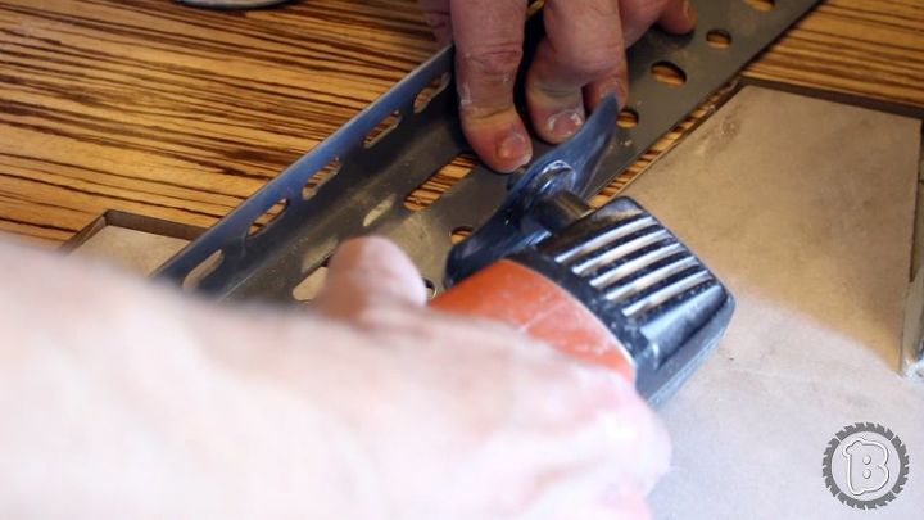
Relative to the camera, the orange power tool housing sits at a depth of 57.2 cm.
